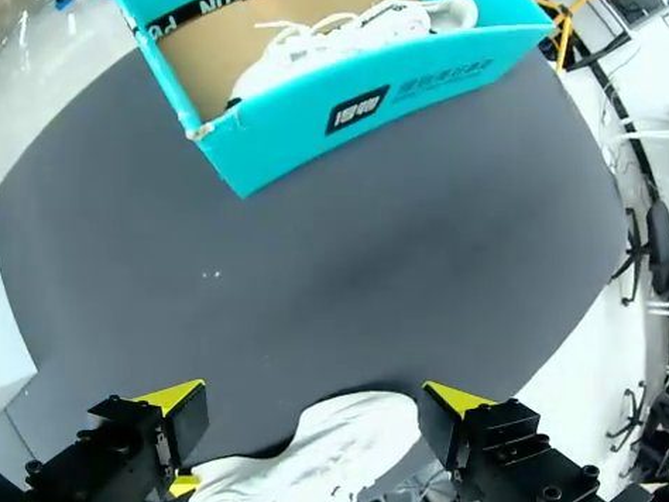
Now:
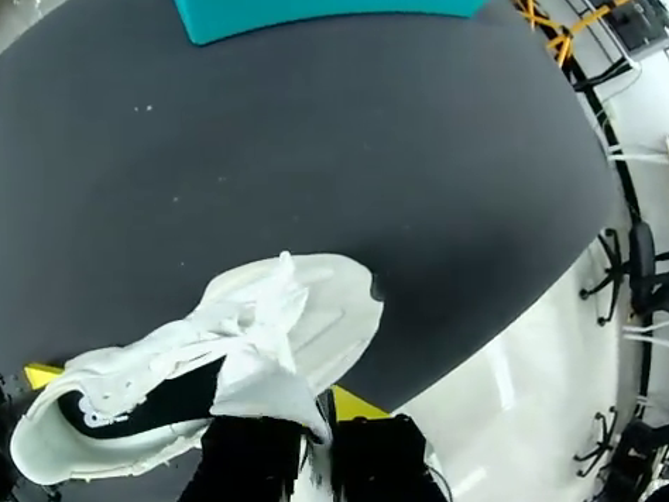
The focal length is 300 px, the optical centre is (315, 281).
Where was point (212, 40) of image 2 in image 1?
[256, 189]
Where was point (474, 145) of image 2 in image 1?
[499, 253]
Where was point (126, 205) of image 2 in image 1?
[223, 363]
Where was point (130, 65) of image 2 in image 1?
[176, 218]
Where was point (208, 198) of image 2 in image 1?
[293, 353]
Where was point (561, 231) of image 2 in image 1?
[570, 299]
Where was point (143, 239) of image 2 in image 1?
[245, 387]
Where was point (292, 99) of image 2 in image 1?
[346, 253]
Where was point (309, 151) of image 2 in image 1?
[367, 303]
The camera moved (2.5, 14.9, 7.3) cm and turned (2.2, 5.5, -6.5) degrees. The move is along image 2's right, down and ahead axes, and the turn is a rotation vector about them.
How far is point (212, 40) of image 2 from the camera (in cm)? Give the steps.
Match in image 1: (256, 189)
Lens distortion: too large to triangulate
Depth by eye ≈ 21.2 cm
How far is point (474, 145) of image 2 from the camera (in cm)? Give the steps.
Match in image 1: (499, 253)
Lens distortion: too large to triangulate
Depth by eye ≈ 26.7 cm
